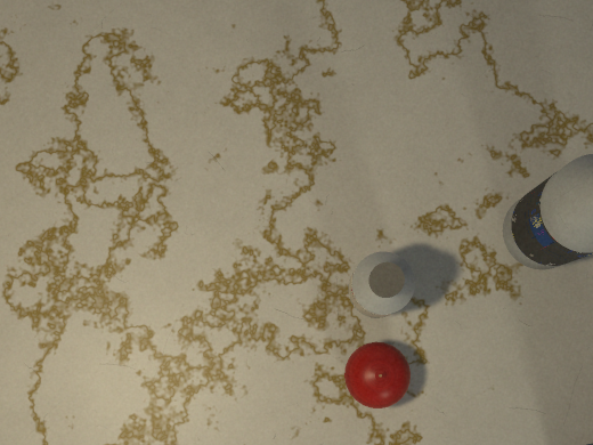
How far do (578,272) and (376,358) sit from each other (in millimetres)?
227

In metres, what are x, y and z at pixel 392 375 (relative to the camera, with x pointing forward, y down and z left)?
(0.862, 0.139, -0.087)

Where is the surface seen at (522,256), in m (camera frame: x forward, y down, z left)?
(0.901, 0.032, -0.215)

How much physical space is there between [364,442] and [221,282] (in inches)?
8.09

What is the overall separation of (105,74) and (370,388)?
40.7cm

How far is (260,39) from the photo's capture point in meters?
0.965

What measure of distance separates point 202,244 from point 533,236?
1.042ft

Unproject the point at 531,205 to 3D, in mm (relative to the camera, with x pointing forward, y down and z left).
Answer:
(817, -14, -203)

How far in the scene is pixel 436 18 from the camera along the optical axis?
38.07 inches

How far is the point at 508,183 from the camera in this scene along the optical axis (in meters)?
0.942

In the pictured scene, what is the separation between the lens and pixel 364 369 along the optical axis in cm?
86.4

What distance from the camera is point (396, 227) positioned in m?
0.937

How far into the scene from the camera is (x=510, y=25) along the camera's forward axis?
0.966 metres

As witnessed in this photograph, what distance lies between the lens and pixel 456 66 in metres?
0.960

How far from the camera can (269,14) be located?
969mm

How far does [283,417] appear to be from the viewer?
0.911m
